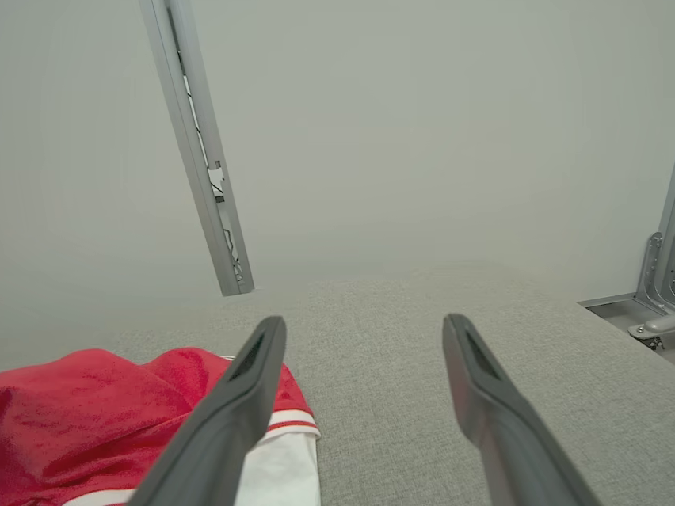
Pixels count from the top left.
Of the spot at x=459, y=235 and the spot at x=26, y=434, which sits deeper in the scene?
The spot at x=459, y=235.

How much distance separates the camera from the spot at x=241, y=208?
Approx. 77.5cm.

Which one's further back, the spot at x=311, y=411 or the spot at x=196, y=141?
The spot at x=196, y=141.

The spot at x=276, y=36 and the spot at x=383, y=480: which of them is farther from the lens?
The spot at x=276, y=36.

